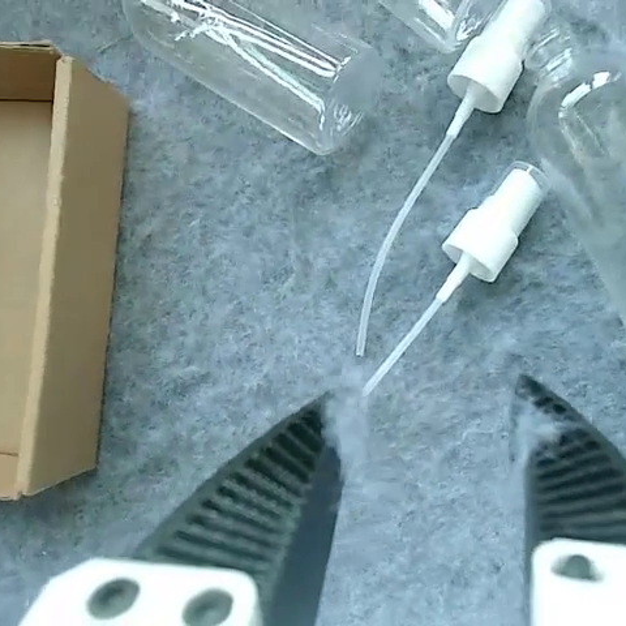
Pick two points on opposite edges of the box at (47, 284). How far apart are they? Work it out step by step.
Real size: about 15.8 cm
Edges: (47, 44), (47, 488)
Size in pixels = 488 - 44 = 444 px
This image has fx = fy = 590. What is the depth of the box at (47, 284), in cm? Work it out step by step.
Distance from the camera = focal length * real size / size in pixels = 590 * 15.8 / 444 = 21.0 cm
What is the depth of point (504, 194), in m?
0.217
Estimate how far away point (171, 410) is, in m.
0.239
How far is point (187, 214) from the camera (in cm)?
24.0
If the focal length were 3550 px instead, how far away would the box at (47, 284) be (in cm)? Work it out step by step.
Distance from the camera = focal length * real size / size in pixels = 3550 * 15.8 / 444 = 126.3 cm
